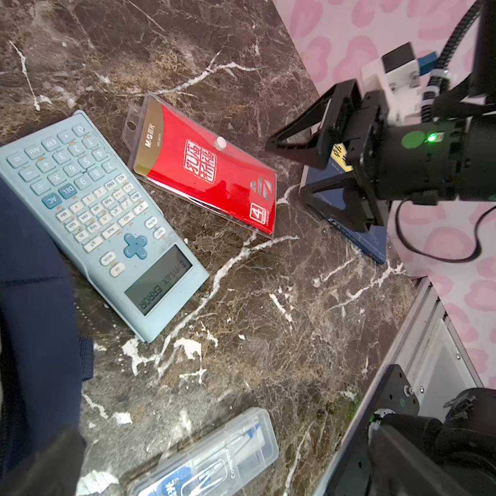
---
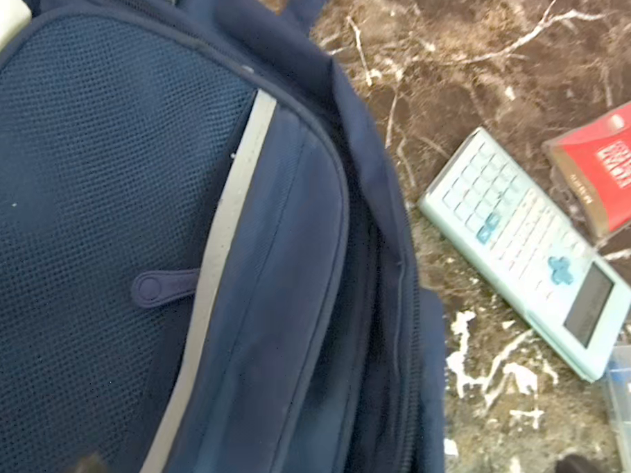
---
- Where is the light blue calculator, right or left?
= right
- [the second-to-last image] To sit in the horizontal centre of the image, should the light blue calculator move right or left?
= right
